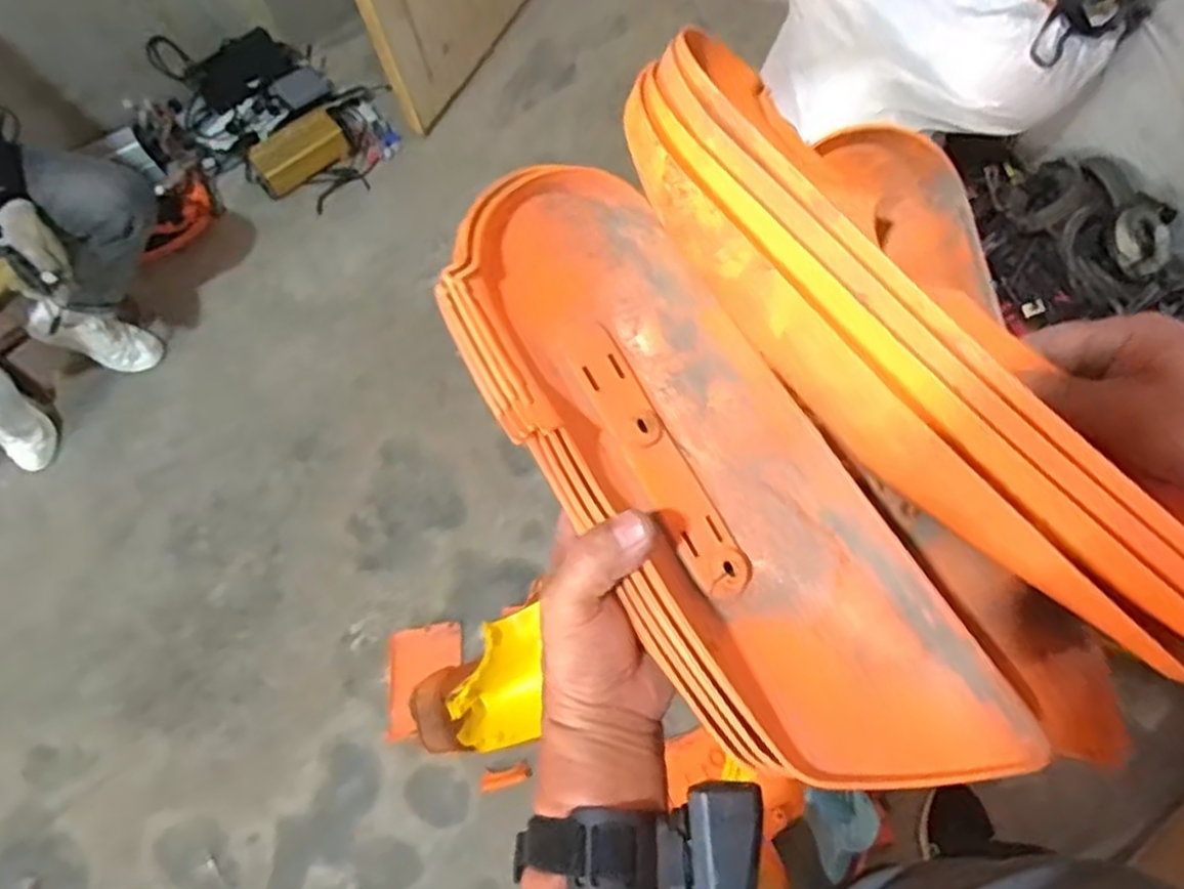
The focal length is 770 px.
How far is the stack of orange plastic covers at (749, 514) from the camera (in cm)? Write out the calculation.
Edge pixels: (486, 189), (939, 786)
True span ≈ 35.4 cm
Span in the image = √((939 − 486)² + (786 − 189)²) = 749 px
Depth = focal length × true span ÷ span in the image = 770 × 35.4 ÷ 749 = 36.4 cm
